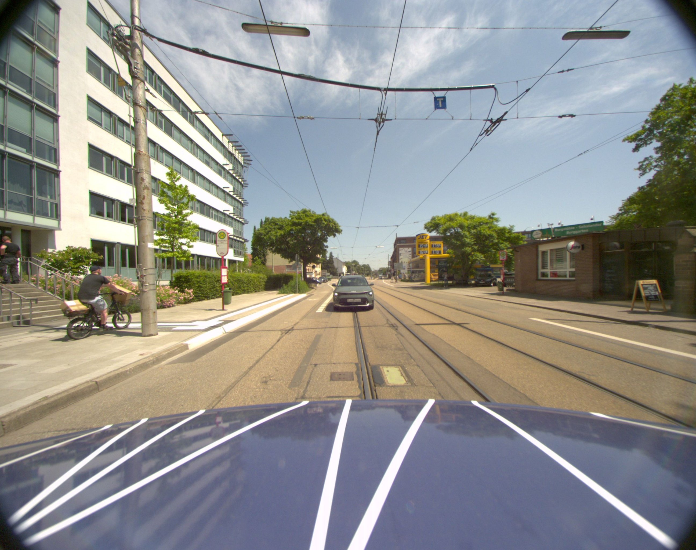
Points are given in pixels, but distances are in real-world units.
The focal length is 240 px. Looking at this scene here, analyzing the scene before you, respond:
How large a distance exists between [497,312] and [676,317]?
520 centimetres

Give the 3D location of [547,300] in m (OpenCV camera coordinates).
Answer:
(11.98, 1.36, 14.78)

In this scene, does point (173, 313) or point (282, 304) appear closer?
point (173, 313)

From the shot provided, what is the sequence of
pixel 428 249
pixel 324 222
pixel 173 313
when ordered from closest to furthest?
pixel 173 313
pixel 324 222
pixel 428 249

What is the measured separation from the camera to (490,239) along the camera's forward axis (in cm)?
2605

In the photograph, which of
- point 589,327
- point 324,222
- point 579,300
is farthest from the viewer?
point 324,222

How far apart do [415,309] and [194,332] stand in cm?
951

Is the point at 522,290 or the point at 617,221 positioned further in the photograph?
the point at 617,221

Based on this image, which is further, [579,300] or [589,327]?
[579,300]

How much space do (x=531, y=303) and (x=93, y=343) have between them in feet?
60.6

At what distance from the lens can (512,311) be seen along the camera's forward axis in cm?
1156

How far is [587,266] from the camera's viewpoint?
12.7 meters

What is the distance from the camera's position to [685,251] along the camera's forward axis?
8.15 metres

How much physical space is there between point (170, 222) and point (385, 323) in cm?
1299

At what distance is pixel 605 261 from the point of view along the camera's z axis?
39.6ft

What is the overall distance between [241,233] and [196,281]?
1053 inches

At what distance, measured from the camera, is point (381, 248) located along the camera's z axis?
184 feet

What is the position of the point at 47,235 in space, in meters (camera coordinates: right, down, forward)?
(-16.83, -2.38, 13.64)

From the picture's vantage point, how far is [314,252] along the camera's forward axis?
30.6 m

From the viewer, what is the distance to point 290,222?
1001 inches

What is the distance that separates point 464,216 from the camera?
30.5m

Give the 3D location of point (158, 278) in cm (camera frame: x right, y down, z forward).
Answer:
(-1425, 3, 1826)

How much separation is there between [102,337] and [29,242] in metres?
14.2
